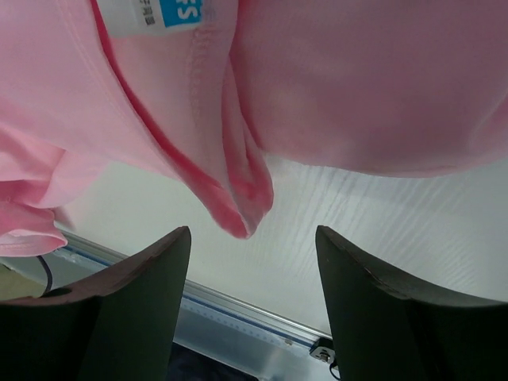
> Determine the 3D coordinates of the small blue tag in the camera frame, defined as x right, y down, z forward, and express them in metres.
(-0.021, -0.051, 0.086)
